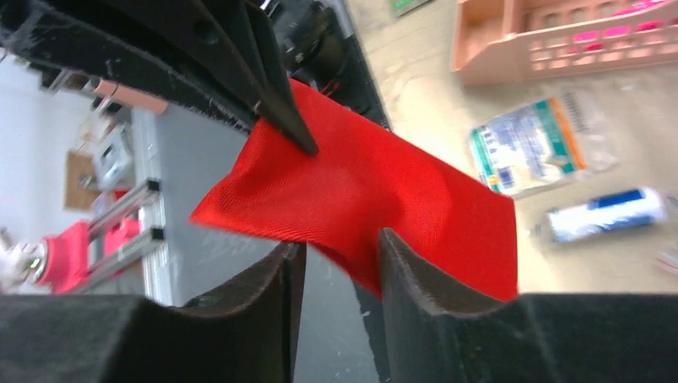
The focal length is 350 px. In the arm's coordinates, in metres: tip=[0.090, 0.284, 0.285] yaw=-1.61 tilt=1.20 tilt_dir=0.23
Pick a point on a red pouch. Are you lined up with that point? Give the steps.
Red pouch: pixel (376, 191)
Where the gripper would land, going straight down: (341, 232)
Offset right in the image ≈ 0.001 m
Offset up in the image ≈ 0.023 m
Image right, in the arm's axes = (cos(yaw), sin(yaw)) = (cos(-1.61), sin(-1.61)) = (-0.039, -0.999)
Image up, in the arm's axes = (-sin(yaw), cos(yaw)) = (0.999, -0.039)
Move = offset right * image right + offset up * image up = 0.001 * (-0.039, -0.999) + 0.023 * (0.999, -0.039) = (0.023, -0.002) m
Target = tip + move = (0.090, 0.284) + (0.023, -0.002) = (0.113, 0.282) m
Distance to move = sqrt(0.023^2 + (-0.002)^2) = 0.023 m
Lined up (within 0.02 m)? 0.023 >= 0.02, so no
